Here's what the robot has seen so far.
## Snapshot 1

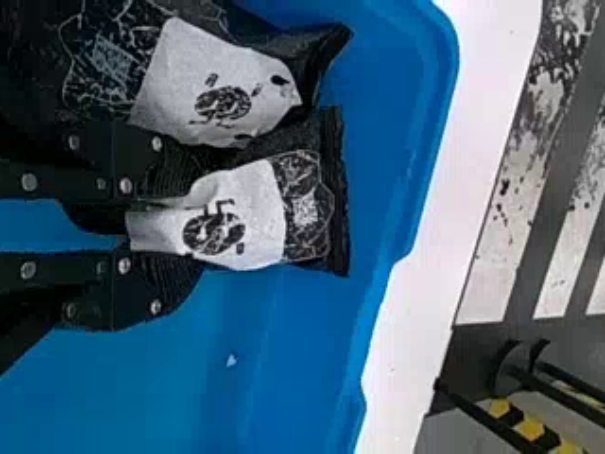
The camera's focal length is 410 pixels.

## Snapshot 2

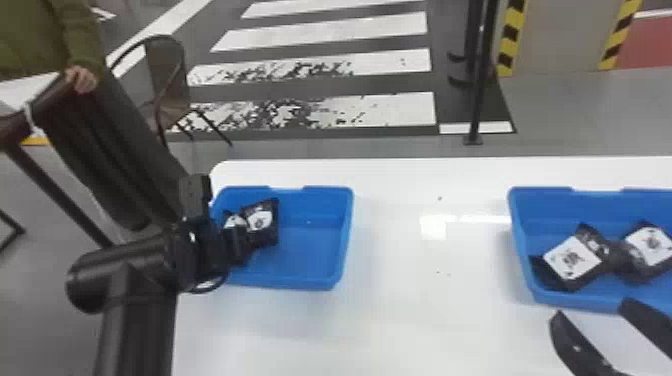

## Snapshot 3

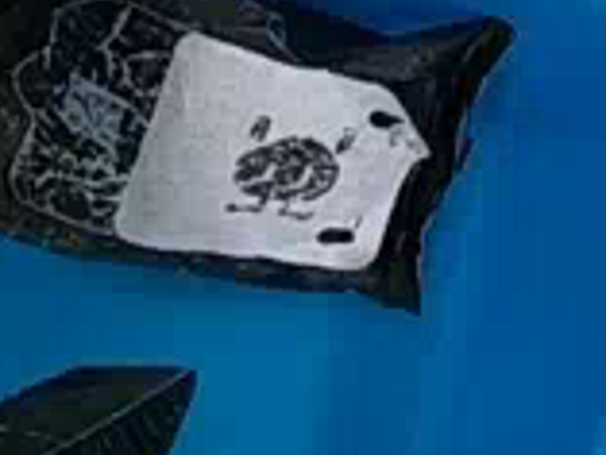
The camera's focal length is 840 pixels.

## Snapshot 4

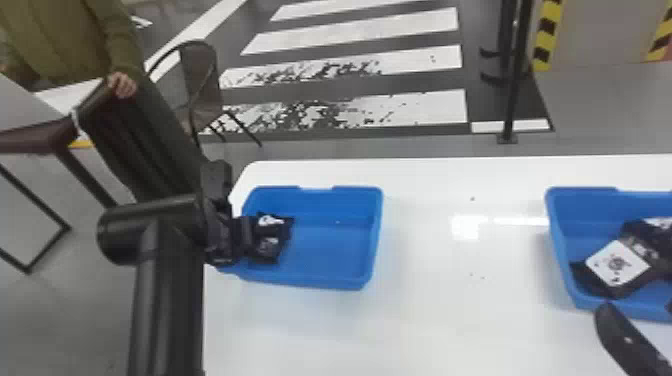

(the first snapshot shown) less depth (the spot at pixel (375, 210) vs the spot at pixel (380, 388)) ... The spot at pixel (375, 210)
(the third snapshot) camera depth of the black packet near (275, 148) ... 198 mm
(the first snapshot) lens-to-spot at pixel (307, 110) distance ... 190 mm
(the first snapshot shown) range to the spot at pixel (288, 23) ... 196 mm
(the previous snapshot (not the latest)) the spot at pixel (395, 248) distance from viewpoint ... 226 mm
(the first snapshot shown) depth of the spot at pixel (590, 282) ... 2504 mm
